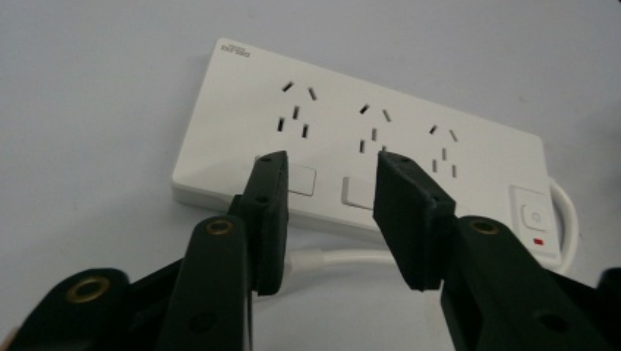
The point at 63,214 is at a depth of 0.142 m.
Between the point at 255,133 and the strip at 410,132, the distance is 0.086 m.
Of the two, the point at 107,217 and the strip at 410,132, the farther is the strip at 410,132.
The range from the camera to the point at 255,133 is 0.153 m.
